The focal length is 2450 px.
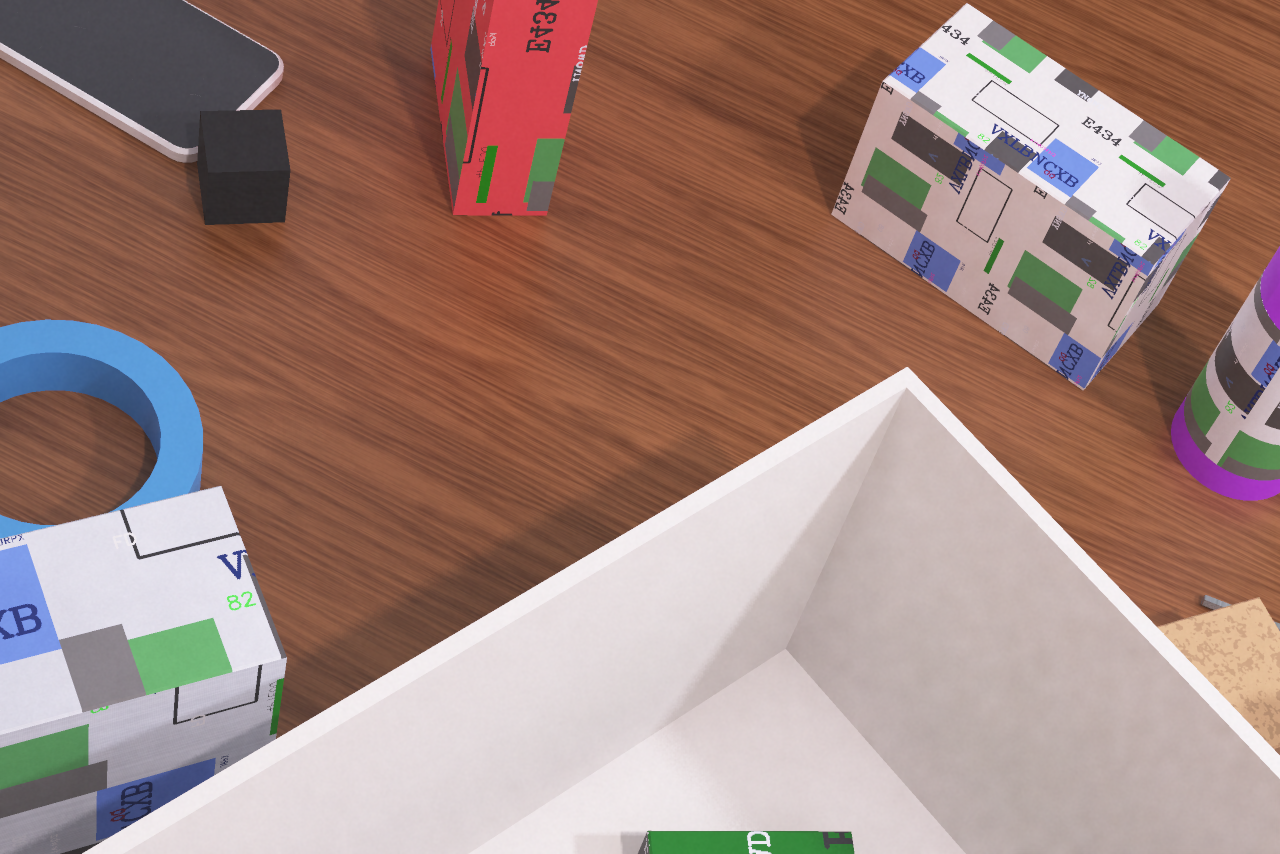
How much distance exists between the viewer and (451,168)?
3.315ft

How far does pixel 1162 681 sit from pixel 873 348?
0.294m

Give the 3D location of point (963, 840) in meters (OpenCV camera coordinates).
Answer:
(0.116, 0.148, 0.876)

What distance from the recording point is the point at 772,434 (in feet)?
3.198

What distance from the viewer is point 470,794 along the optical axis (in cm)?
79.6

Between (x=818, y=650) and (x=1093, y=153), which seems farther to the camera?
(x=1093, y=153)

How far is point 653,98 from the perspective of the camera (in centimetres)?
106.9

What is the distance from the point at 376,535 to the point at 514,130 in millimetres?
175

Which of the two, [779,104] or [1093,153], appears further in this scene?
[779,104]

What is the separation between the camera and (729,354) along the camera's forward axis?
3.262 feet

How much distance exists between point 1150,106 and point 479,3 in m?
0.349

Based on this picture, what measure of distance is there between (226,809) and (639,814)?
0.230 meters

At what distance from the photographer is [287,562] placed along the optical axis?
2.951 feet

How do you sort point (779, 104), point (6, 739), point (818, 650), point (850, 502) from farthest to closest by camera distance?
point (779, 104)
point (818, 650)
point (850, 502)
point (6, 739)

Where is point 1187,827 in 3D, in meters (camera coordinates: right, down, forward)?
(0.172, 0.126, 0.767)

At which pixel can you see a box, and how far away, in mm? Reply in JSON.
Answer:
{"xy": [1025, 194], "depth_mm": 970}

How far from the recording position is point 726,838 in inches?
32.87

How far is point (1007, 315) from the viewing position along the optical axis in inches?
40.07
